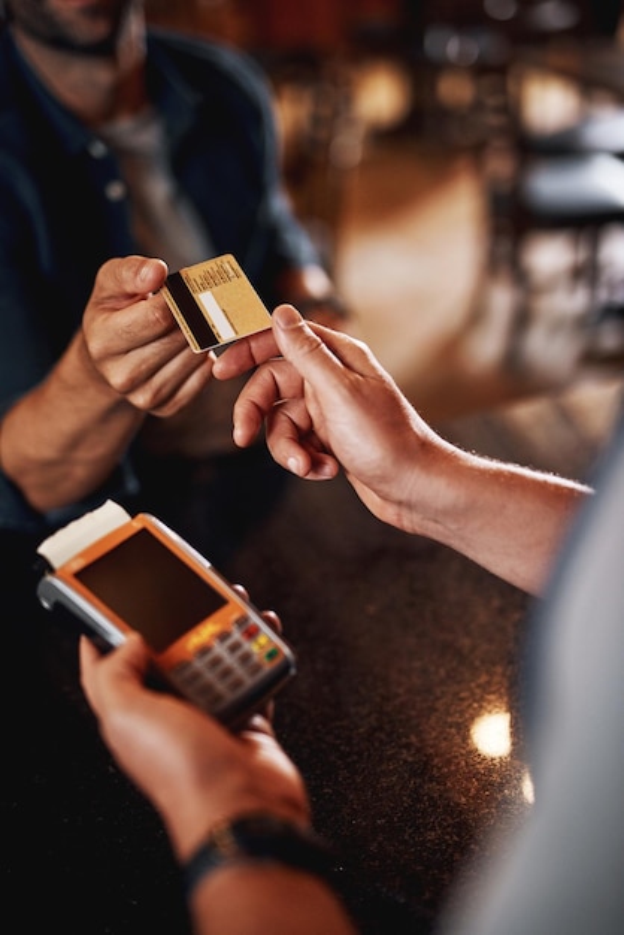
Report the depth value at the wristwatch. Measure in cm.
about 74.3 centimetres

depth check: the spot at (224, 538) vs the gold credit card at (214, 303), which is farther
the spot at (224, 538)

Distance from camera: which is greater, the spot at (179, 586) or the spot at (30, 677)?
the spot at (30, 677)

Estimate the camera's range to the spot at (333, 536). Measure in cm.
about 117.5 centimetres

